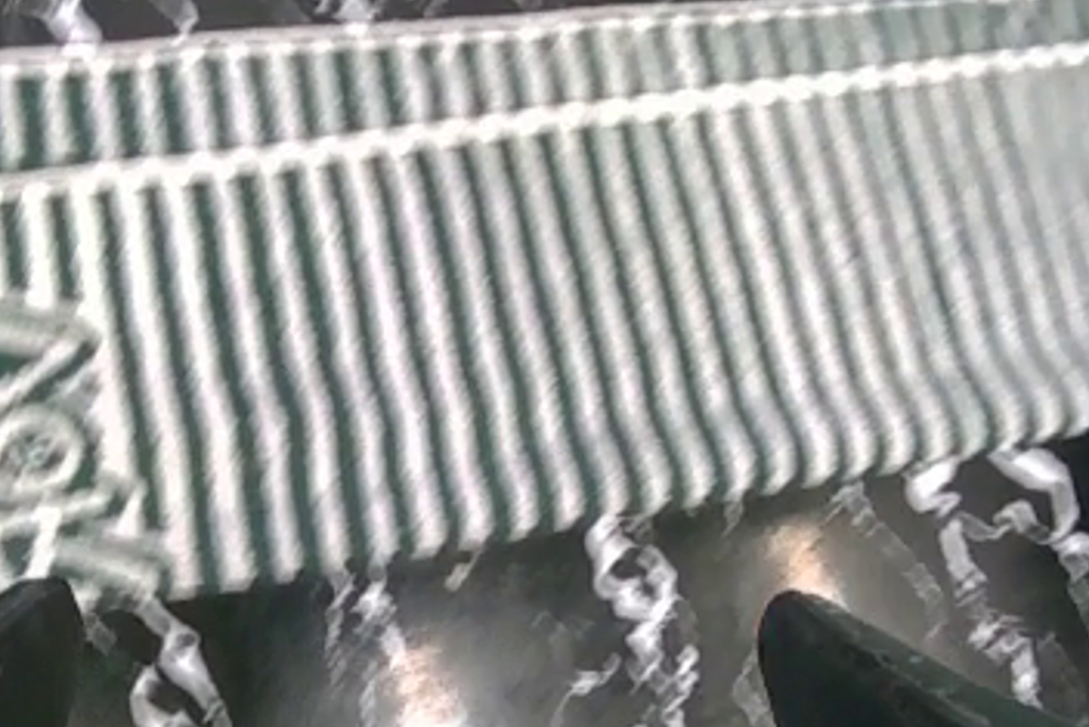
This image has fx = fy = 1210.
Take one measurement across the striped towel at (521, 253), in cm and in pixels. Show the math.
Actual span ≈ 19.5 cm
Endpoints: (506, 24), (541, 530)
Apparent span = √((541 - 506)² + (530 - 24)²) = 507 px
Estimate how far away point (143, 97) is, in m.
0.429
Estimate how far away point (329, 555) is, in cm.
40.8
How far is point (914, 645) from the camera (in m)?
0.448
